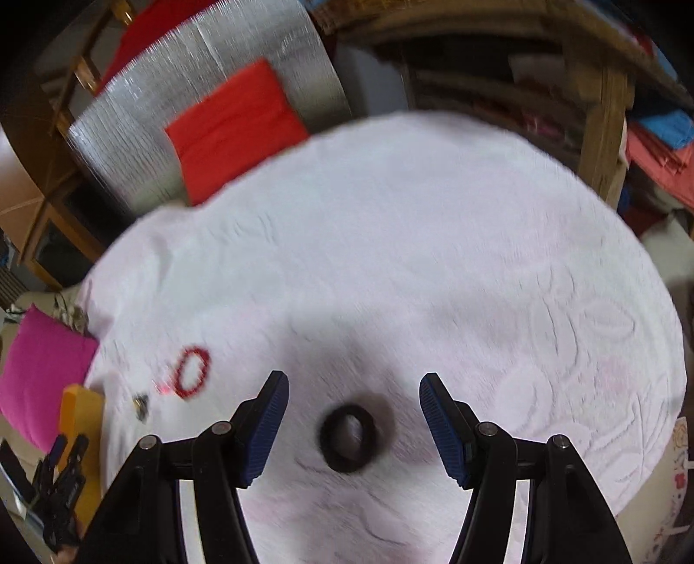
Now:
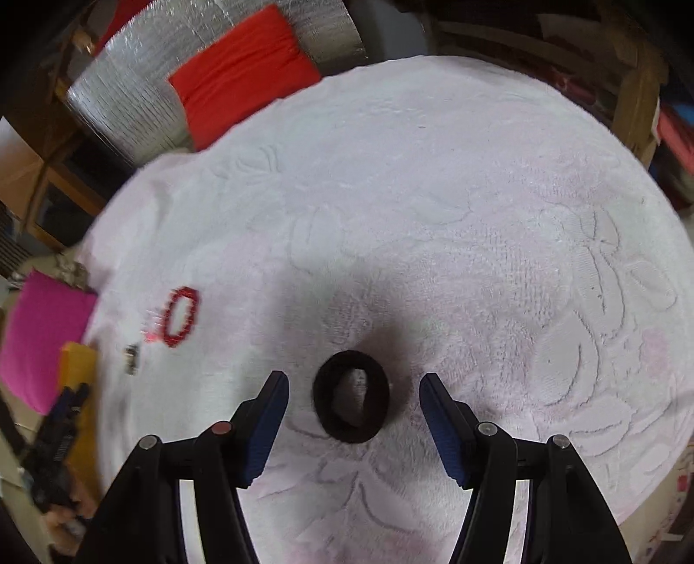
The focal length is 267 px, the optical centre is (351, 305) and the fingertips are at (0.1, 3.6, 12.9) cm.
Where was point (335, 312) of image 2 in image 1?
[331, 372]
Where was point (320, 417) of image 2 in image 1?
[323, 456]
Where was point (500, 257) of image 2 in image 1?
[466, 319]
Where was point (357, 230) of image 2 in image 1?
[347, 302]
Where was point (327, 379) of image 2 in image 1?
[327, 426]
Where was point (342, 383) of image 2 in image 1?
[338, 427]
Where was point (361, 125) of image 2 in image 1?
[348, 196]
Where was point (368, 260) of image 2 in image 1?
[357, 328]
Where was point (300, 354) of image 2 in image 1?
[304, 406]
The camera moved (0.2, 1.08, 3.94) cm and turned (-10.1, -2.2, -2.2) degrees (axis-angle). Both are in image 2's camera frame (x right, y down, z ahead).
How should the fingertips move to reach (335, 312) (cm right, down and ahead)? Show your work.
Match in image 1: (331, 372)
Lens distortion: too large to triangulate
Estimated depth ~ 16.5 cm
Right of the camera = (x - centre x) * depth / focal length = (335 - 351) * 16.5 / 267 = -1.0 cm
Down from the camera = (y - centre y) * depth / focal length = (312 - 305) * 16.5 / 267 = 0.4 cm
Offset = (right, down, depth) - fingertips = (-1.0, 0.4, 16.5) - (0.1, 3.6, 12.9) = (-1.1, -3.2, 3.6) cm
Between the fingers? no
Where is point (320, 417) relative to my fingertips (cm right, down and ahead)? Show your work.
Match in image 1: (323, 456)
Lens distortion: too large to triangulate
Estimated depth ~ 13.6 cm
Right of the camera ~ -1.7 cm
Down from the camera ~ 6.1 cm
Offset = (right, down, depth) - fingertips = (-1.7, 6.1, 13.6) - (0.1, 3.6, 12.9) = (-1.8, 2.5, 0.7) cm
Between the fingers? no
